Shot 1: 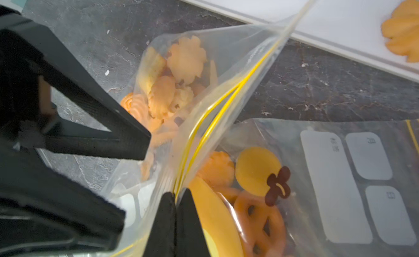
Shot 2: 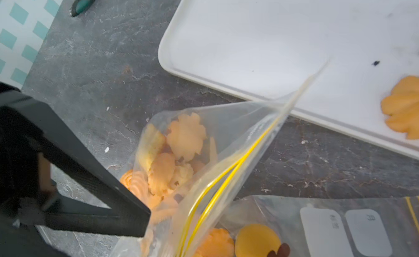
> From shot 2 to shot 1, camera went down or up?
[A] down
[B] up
A
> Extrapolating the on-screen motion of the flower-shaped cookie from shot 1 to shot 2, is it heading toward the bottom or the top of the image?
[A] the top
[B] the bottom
B
